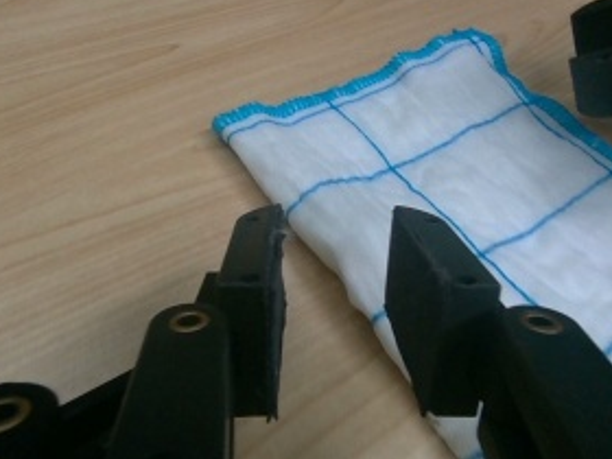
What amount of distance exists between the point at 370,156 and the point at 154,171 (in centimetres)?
8.1

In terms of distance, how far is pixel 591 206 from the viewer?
189mm

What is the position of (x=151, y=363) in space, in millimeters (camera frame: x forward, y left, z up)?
(63, 21, -18)

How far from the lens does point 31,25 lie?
0.645ft

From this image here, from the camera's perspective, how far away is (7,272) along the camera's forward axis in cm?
13.6

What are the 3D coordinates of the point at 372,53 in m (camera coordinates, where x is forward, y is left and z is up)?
(0.229, -0.032, 0.085)

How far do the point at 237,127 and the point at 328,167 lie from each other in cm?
3.7

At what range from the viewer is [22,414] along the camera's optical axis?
0.193 ft

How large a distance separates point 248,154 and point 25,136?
0.08 metres

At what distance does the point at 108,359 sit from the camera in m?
0.13

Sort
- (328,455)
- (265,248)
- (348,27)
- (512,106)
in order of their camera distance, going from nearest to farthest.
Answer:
(265,248) → (328,455) → (512,106) → (348,27)

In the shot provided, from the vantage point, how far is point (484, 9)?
27.3 centimetres

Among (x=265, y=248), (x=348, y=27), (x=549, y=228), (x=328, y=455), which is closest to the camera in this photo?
(x=265, y=248)

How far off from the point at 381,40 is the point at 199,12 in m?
0.09

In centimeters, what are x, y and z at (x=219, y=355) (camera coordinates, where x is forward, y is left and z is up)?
(6.5, 1.2, -1.7)

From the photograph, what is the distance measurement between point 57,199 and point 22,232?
1.5 cm

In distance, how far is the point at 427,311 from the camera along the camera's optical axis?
3.15 inches

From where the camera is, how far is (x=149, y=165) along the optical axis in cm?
16.8

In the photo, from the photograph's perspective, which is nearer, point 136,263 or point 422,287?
point 422,287

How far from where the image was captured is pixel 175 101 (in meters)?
0.19

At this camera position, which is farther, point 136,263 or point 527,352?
point 136,263

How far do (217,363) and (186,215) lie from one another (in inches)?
4.03

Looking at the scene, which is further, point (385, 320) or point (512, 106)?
point (512, 106)
